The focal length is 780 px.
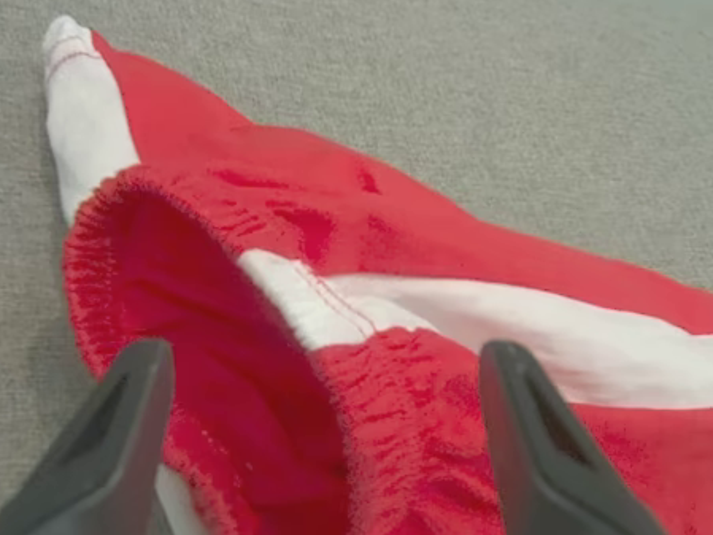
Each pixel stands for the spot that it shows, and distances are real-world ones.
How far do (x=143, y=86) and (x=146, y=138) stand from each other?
18 millimetres

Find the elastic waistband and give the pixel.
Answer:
[385, 427]

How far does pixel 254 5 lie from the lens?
26.8 cm

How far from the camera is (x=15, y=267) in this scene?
183mm

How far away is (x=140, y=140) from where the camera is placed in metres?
0.19

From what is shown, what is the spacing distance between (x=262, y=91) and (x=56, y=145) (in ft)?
0.26

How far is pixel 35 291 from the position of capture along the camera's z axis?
18.2 cm

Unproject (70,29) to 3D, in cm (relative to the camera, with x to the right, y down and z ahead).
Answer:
(-7.3, -6.1, 19.9)

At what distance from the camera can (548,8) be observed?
35.8cm

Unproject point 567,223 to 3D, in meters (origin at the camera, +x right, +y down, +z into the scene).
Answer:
(0.074, -0.015, 0.283)

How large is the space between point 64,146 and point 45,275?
0.03 meters

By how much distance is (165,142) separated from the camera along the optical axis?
19.1 centimetres

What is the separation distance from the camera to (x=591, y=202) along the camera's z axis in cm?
29.5

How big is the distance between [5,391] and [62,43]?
0.09 m

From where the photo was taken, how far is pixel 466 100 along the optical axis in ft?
0.96
